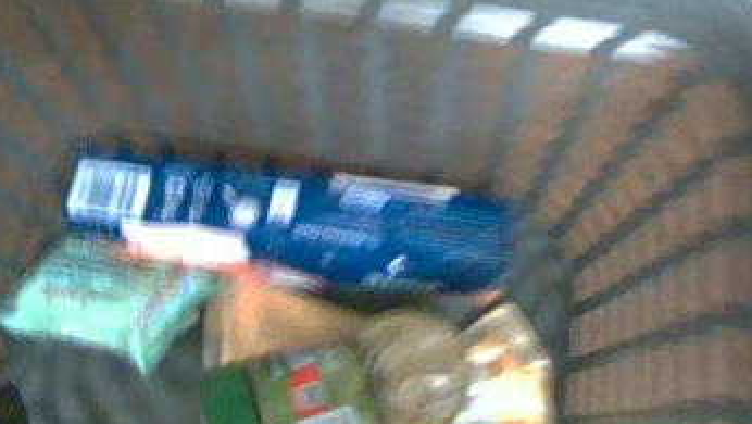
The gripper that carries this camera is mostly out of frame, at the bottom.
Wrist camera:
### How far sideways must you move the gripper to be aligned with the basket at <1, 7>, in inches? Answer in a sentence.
The lateral move that lines the hand up with the basket at <1, 7> is 8.4 inches to the left.

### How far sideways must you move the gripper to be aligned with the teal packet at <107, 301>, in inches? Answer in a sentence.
The lateral move that lines the hand up with the teal packet at <107, 301> is 7.1 inches to the left.

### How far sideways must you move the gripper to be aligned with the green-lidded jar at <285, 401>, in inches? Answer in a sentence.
The lateral move that lines the hand up with the green-lidded jar at <285, 401> is 2.6 inches to the left.

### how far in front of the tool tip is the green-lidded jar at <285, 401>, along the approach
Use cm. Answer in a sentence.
Along the tool axis, the green-lidded jar at <285, 401> sits beyond the tool tip by 22.9 centimetres.

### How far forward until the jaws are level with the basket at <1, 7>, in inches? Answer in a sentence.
The forward offset of the basket at <1, 7> from the gripper's fingertips along the tool axis is 11.6 inches.

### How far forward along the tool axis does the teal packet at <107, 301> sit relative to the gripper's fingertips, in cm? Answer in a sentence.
Along the tool axis, the teal packet at <107, 301> sits beyond the tool tip by 28.0 centimetres.

